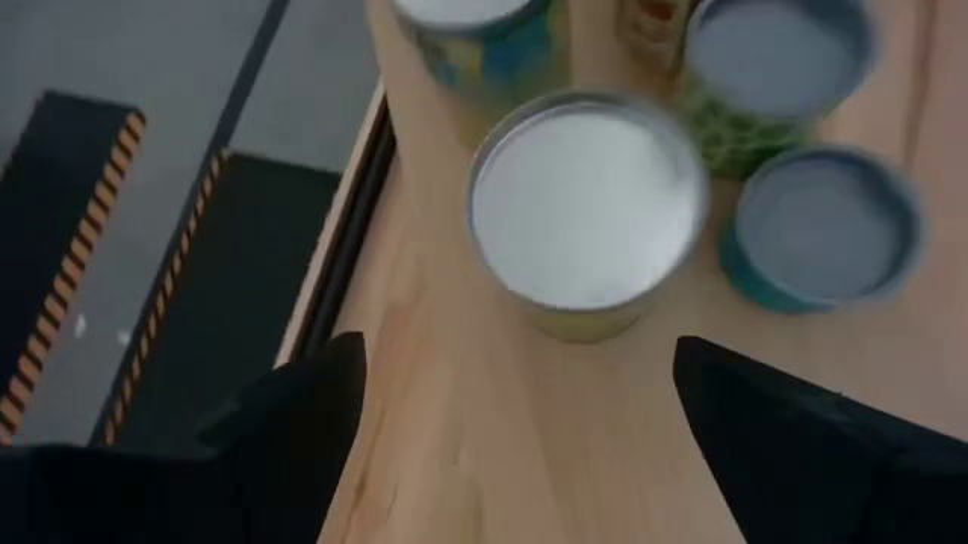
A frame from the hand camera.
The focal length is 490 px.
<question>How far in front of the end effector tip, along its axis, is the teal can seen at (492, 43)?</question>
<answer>about 92 millimeters</answer>
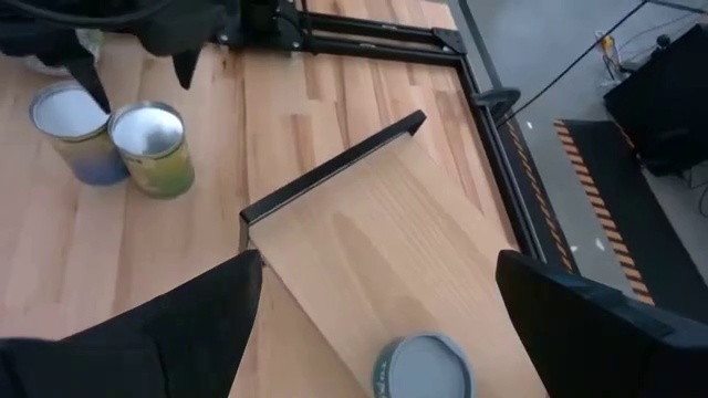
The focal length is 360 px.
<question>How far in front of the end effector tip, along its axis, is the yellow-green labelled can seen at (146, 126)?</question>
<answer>about 261 millimeters</answer>
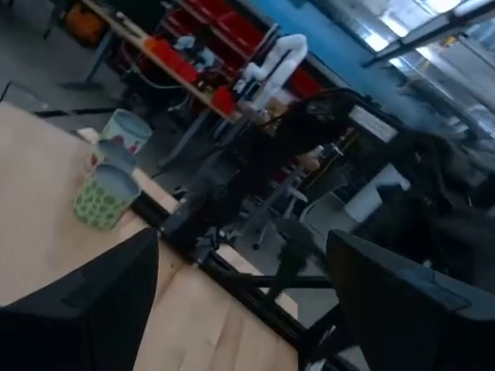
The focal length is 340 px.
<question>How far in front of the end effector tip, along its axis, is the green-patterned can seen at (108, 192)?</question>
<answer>about 266 millimeters</answer>
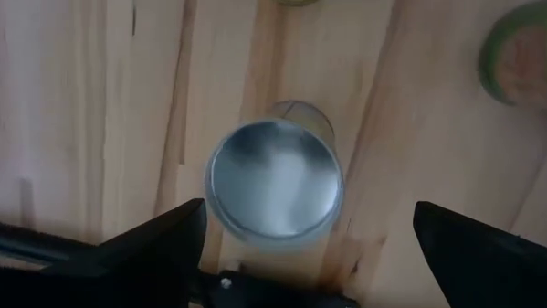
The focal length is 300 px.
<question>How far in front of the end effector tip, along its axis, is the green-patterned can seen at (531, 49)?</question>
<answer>about 71 millimeters</answer>
